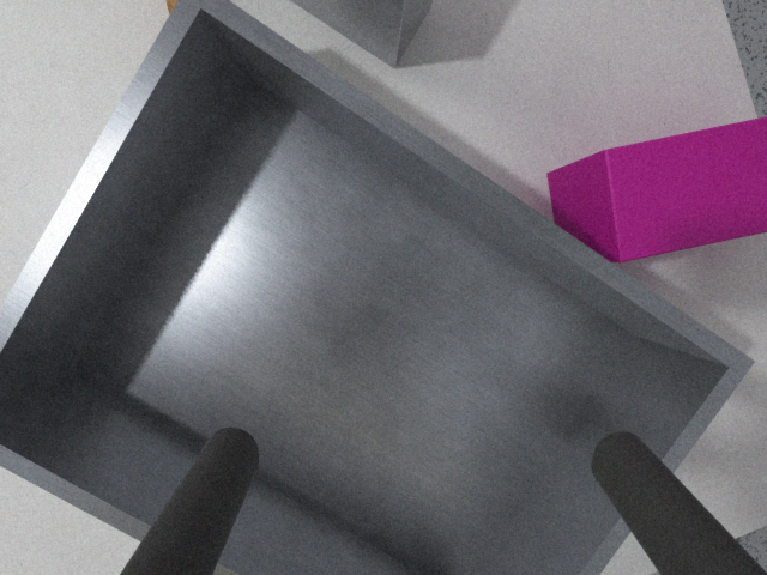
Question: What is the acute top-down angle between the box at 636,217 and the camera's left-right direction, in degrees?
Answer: Approximately 12°

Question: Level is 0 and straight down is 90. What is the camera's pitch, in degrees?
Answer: Approximately 84°

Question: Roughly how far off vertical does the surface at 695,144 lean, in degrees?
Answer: Approximately 90°

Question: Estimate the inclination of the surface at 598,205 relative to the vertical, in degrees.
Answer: Approximately 0°

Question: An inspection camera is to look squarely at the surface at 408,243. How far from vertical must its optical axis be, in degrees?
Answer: Approximately 0°

